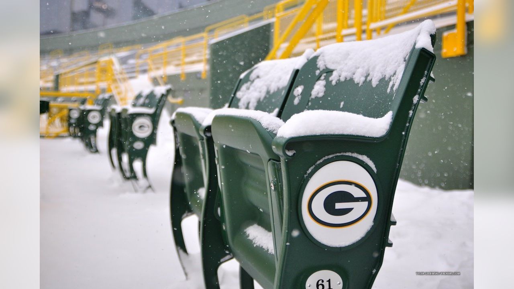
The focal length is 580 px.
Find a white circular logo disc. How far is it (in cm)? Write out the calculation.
Pixel: (339, 203)
Opposite edges: (329, 246), (350, 161)
Size in pixels = sqrt((350 - 329)**2 + (246 - 161)**2) = 88 px
True size ~ 22.0 cm
Depth = focal length * true size / size in pixels = 580 * 22.0 / 88 = 145.0 cm
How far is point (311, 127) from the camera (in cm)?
140.8
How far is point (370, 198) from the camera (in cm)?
149.1
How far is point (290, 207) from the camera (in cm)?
143.5
